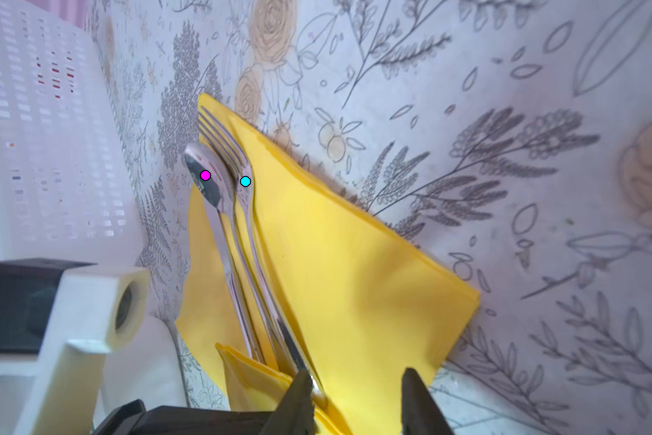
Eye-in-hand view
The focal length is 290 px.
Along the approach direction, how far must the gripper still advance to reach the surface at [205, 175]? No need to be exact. About 108 mm, forward only.
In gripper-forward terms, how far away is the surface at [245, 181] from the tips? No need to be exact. Around 101 mm to go.
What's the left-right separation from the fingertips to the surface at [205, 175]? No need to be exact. Should be 90 mm to the left.
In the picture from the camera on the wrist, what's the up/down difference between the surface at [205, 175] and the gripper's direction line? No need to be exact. You need 32 mm up.
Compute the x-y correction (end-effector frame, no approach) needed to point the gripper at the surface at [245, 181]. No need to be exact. Move the gripper 63 mm to the left and 30 mm up.
